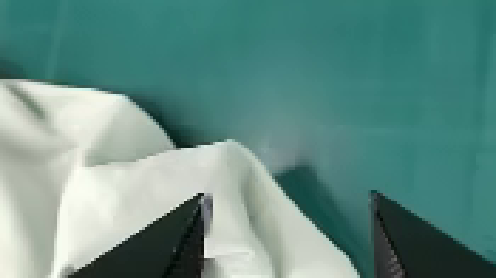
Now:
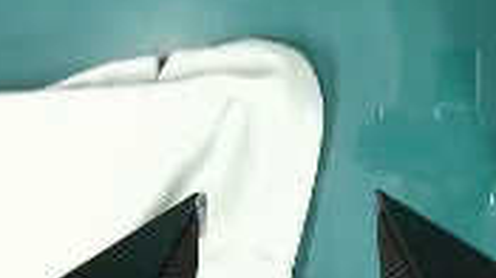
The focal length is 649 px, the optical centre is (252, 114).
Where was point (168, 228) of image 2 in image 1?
on the gripper
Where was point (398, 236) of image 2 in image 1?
on the gripper
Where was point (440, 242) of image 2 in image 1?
on the gripper
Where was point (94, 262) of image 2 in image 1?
on the gripper
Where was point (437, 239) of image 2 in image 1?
on the gripper
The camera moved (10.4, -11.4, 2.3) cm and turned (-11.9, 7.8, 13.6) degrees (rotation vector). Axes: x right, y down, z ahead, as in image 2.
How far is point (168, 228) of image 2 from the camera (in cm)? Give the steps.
Match in image 1: it moves with the camera, so can't triangulate
Depth by eye ~ 14.2 cm
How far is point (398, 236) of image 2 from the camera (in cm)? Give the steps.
Match in image 1: it moves with the camera, so can't triangulate
Depth by eye ~ 15.3 cm
